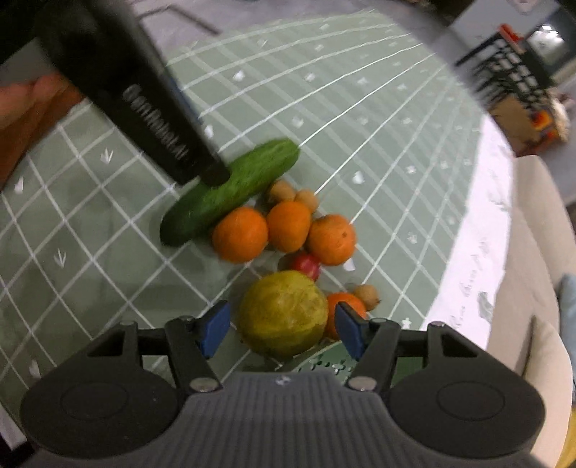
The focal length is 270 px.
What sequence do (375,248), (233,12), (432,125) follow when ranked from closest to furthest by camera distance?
(375,248)
(432,125)
(233,12)

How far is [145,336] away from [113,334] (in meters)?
0.01

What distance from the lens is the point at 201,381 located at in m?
0.06

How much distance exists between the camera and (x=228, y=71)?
29.5 cm

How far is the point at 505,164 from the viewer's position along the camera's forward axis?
55.3 cm

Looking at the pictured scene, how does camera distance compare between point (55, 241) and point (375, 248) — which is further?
point (375, 248)

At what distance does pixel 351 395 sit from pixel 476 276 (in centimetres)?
41.3

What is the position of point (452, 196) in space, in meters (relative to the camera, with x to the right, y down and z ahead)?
(0.273, -0.076, 0.376)

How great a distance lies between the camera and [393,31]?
0.56 metres

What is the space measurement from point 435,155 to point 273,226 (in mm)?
343

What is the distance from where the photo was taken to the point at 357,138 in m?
0.33

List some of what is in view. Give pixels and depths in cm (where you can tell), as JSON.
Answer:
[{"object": "yellow-green fruit", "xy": [283, 313], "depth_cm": 17.5}, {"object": "cucumber", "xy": [234, 187]}]

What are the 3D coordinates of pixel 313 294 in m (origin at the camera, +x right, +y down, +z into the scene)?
(0.020, 0.037, 0.189)

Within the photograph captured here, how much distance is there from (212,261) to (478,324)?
387 millimetres

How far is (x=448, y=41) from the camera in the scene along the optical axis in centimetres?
234.7

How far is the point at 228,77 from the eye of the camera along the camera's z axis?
291mm

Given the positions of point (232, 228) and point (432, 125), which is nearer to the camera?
point (232, 228)

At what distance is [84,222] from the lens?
19.1 cm
